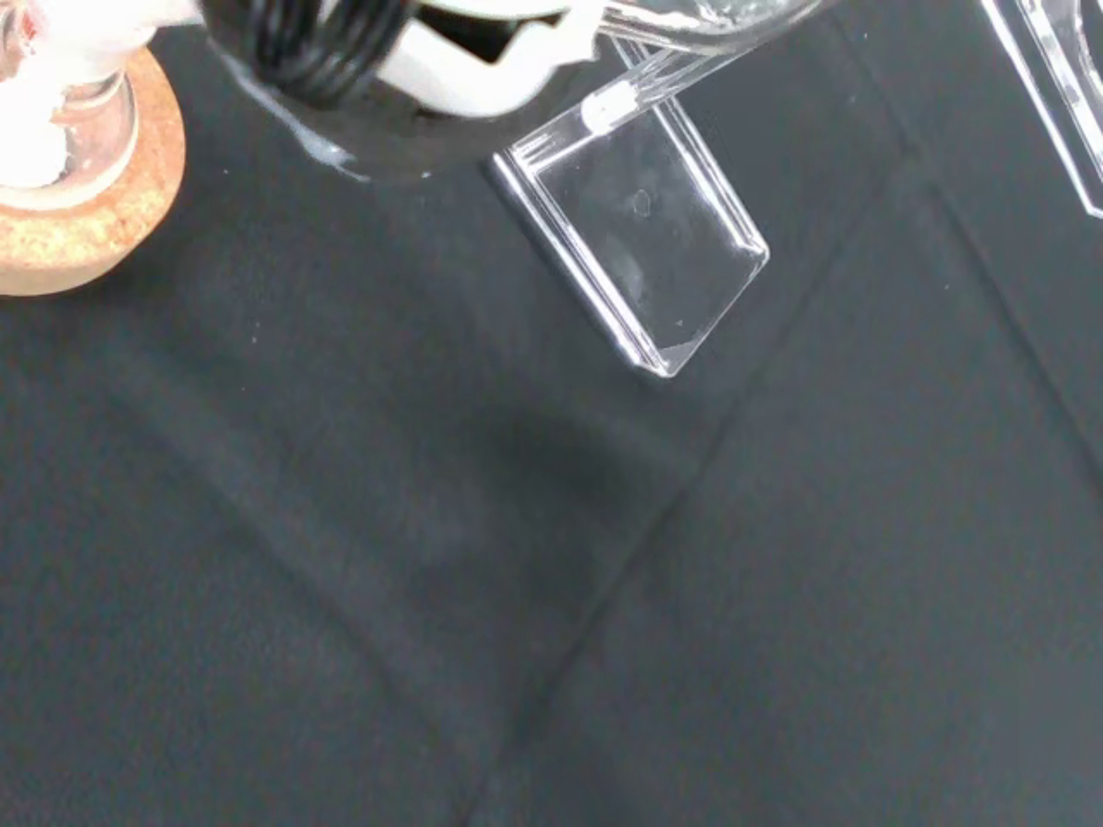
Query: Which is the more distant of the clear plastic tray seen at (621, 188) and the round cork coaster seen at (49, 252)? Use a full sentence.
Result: Seen from the camera, of the clear plastic tray seen at (621, 188) and the round cork coaster seen at (49, 252) the further one is the clear plastic tray.
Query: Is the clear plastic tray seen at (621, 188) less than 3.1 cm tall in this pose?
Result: No.
